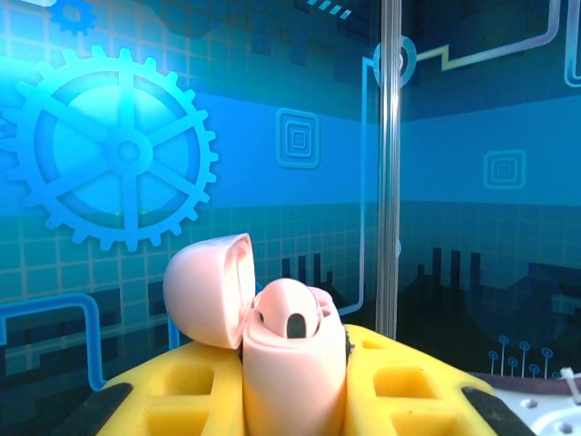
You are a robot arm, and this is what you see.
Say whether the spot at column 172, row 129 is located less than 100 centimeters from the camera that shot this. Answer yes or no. yes
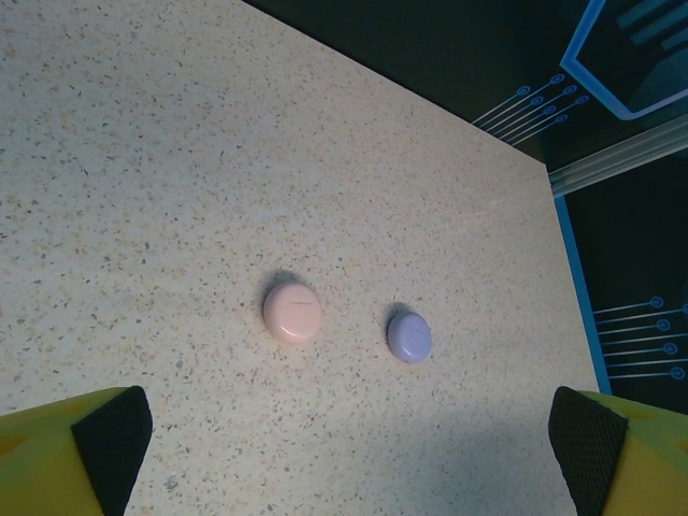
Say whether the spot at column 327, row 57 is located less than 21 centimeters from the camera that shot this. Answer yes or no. no
